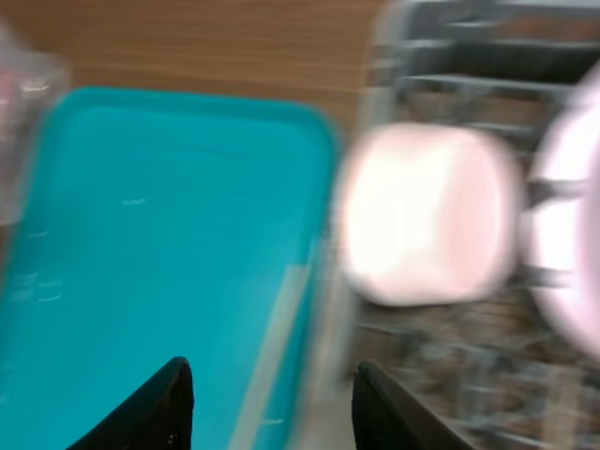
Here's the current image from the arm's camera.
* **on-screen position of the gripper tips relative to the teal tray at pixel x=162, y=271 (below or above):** Below.
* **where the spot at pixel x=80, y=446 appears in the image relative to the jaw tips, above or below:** Below.
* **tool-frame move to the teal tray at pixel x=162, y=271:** Left by 9.8 cm, then down by 11.6 cm, then forward by 24.8 cm.
